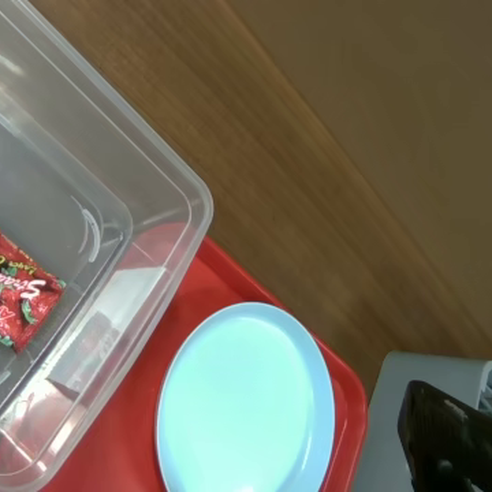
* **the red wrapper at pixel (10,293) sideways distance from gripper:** Left 4.3 in.
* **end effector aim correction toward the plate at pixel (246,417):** Right 1.9 in, down 8.7 in.
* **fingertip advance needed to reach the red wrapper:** 6.4 in.
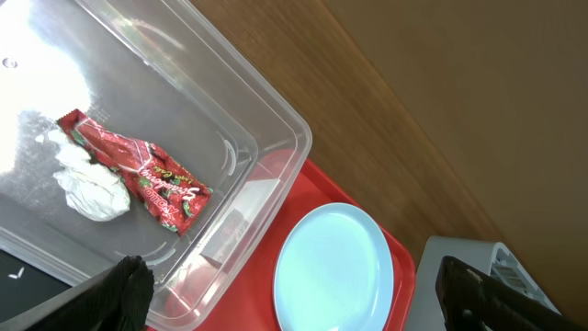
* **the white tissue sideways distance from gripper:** Left 5.9 in.
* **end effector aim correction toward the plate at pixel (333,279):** Right 1.9 in, down 8.6 in.
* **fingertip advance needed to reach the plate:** 8.0 in.
